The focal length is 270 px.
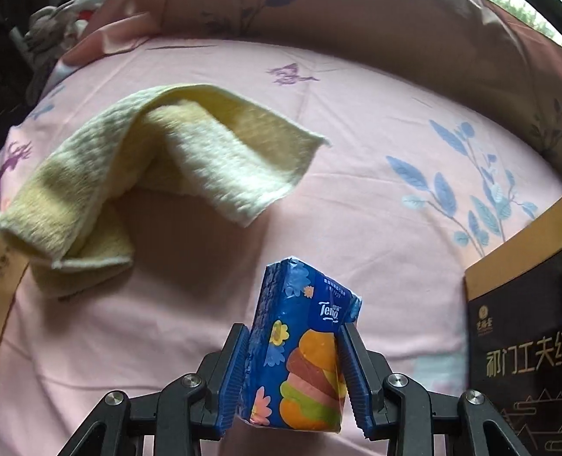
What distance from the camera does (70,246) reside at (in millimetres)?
118

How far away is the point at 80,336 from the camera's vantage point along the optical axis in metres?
0.119

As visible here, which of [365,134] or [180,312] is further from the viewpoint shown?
[365,134]

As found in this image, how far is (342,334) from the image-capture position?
103 millimetres

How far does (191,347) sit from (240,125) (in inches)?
5.16

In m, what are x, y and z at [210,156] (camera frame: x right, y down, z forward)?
(-0.036, -0.037, 0.129)

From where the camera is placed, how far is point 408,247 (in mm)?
171

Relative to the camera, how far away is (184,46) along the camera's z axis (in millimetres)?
295

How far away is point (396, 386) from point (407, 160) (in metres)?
0.200

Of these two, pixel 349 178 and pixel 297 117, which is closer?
pixel 349 178

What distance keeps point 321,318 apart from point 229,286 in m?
0.061

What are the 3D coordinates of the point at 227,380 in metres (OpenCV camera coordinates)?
(-0.018, 0.049, 0.076)

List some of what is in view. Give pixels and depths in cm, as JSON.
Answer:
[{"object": "small blue pocket tissue pack", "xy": [300, 355], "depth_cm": 9.6}]

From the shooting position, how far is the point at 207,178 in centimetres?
12.4

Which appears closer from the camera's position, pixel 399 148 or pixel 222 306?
pixel 222 306

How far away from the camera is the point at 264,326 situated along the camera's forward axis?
0.103m

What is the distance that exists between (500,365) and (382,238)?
0.117m

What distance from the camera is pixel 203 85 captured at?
142 millimetres
